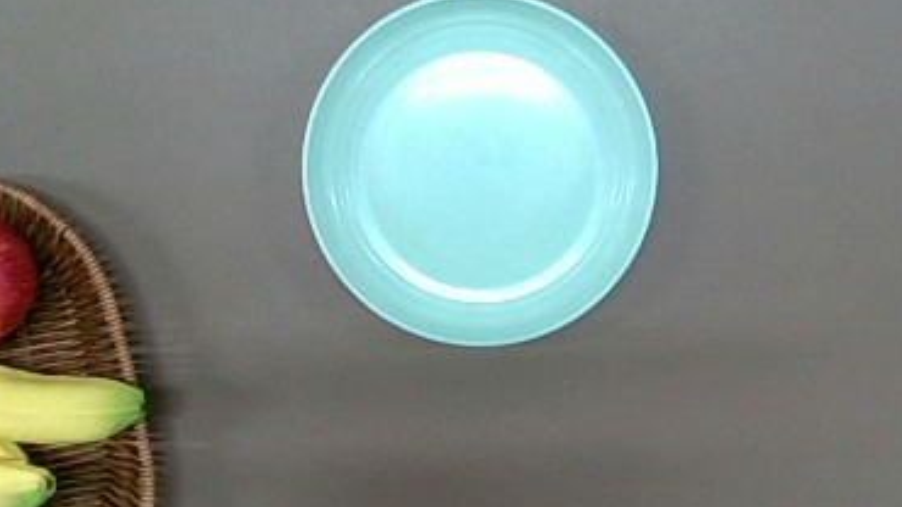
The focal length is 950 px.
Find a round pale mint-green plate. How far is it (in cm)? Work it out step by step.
Location: (481, 169)
Edges: (320, 88), (641, 249)
Size in pixels = √((641 - 320)² + (249 - 88)²) = 359 px
Actual size ≈ 19.9 cm
Distance from the camera = focal length · actual size / size in pixels = 950 · 19.9 / 359 = 52.7 cm
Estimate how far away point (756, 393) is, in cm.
56.7
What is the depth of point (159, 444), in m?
0.572
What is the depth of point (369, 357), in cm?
56.4
